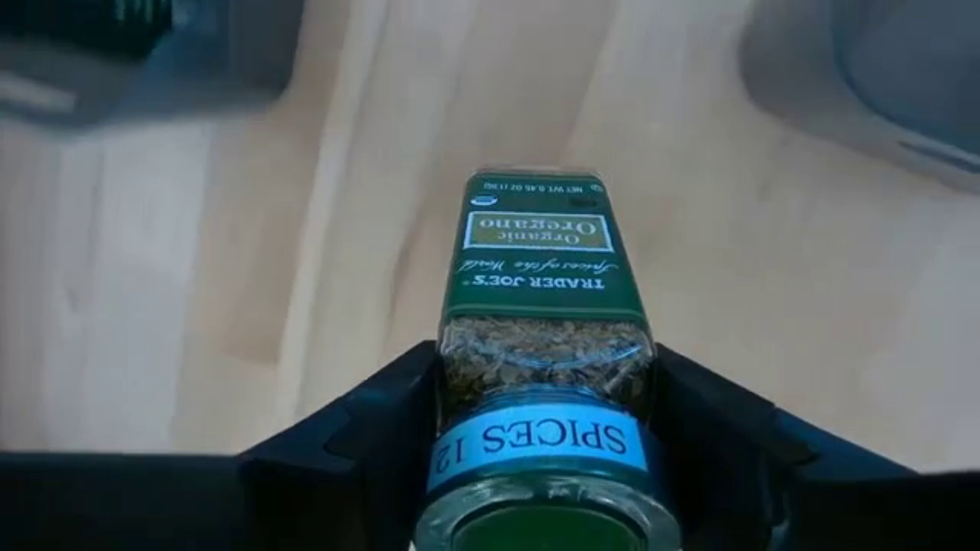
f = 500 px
Q1. The gripper tips — how far from the green label at (539, 260) (metres)?
A1. 0.024

